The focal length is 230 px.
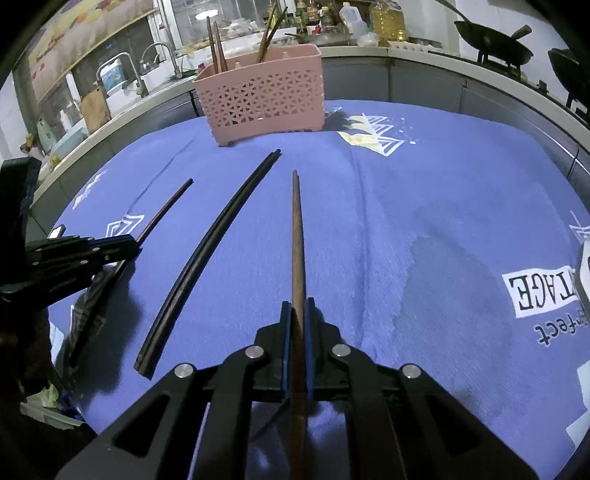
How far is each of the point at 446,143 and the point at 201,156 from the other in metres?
0.33

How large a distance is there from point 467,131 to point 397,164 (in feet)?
0.70

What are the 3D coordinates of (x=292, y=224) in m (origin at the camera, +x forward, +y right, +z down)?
(0.167, -0.003, -0.021)

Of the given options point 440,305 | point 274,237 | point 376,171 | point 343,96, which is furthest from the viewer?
point 343,96

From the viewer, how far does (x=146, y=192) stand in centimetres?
24.7

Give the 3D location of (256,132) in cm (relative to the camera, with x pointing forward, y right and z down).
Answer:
(27.0, -5.5, -16.1)

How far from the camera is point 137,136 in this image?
1.963 feet

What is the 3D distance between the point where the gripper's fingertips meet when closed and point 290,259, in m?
0.04

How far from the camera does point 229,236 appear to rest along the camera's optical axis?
17.2 cm

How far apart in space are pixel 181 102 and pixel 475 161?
82.7 centimetres

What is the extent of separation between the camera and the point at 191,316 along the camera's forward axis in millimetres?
136

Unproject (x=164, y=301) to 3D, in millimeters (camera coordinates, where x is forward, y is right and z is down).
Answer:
(146, -98, 36)

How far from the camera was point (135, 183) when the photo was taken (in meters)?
0.28

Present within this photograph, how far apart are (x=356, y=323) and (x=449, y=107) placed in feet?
2.41

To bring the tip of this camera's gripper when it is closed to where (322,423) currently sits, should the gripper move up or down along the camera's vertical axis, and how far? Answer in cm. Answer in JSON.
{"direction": "down", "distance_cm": 4.8}

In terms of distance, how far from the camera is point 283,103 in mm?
239

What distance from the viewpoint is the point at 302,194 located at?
0.616 feet

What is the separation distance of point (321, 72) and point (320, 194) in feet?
0.56

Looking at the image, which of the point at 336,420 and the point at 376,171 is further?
the point at 376,171

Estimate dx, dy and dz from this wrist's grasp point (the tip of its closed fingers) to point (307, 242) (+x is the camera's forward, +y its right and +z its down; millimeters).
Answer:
(27, 6, -44)

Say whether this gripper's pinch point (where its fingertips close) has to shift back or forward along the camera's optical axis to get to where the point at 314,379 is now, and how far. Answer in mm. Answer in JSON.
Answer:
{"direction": "back", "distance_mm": 58}

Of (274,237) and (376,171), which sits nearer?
(274,237)

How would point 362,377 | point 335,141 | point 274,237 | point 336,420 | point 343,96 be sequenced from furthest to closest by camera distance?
point 343,96
point 335,141
point 274,237
point 336,420
point 362,377

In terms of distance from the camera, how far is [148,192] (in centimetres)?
24.5

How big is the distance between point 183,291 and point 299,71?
261 mm

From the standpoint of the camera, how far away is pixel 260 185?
0.20m

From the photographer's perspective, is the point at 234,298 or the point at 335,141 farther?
the point at 335,141
